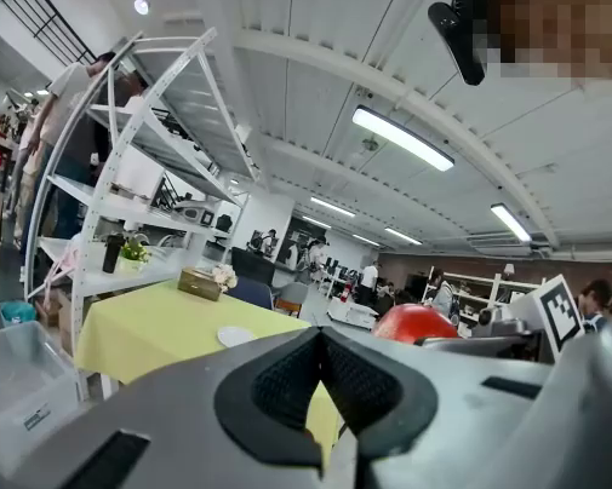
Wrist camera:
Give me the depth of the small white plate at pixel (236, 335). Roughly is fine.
0.6 m
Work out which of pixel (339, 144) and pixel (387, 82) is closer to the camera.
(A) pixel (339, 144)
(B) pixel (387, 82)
B
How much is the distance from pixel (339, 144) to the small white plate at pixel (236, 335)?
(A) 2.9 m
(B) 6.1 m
A
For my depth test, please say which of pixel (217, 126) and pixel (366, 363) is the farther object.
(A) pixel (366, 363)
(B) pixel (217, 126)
B
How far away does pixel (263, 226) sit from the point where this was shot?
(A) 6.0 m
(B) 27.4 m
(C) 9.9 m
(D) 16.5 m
A
